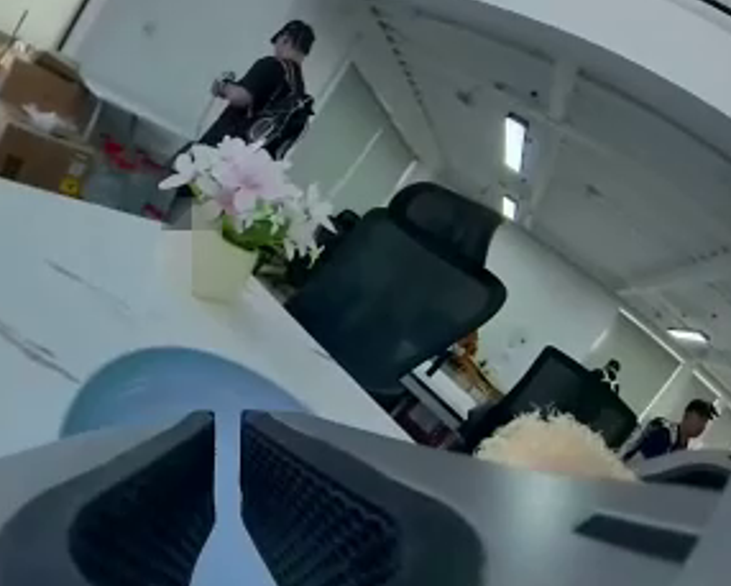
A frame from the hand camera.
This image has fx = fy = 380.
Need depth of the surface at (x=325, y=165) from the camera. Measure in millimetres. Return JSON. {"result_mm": 4275}
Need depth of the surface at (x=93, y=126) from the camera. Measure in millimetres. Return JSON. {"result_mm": 1476}
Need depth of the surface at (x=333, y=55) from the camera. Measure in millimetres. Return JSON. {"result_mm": 3208}
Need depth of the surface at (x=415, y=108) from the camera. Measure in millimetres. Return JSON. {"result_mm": 4774}
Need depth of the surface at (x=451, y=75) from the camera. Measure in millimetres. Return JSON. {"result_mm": 3671}
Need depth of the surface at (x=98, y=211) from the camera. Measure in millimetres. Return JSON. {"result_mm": 418}
